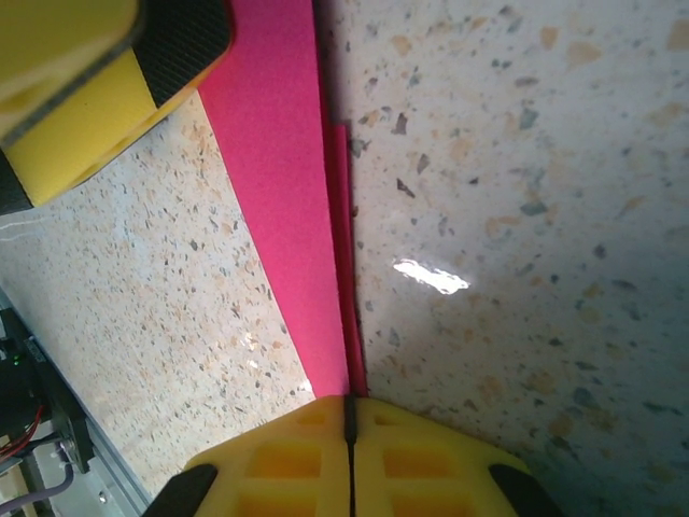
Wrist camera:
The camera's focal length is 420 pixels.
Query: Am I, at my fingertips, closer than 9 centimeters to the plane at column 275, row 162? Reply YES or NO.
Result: YES
